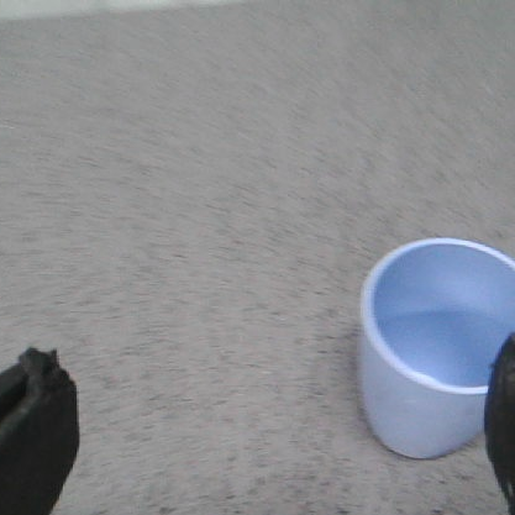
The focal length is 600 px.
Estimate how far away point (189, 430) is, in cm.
33.4
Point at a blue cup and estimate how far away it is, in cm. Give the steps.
Position in the image: (443, 301)
Opposite edges: (367, 417), (508, 257)
Apparent size = √((508 − 367)² + (417 − 257)²) = 213 px
Actual size ≈ 10.6 cm
Depth = focal length × actual size ÷ apparent size = 600 × 10.6 ÷ 213 = 29.9 cm
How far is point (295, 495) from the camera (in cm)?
31.2
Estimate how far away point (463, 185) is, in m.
0.45
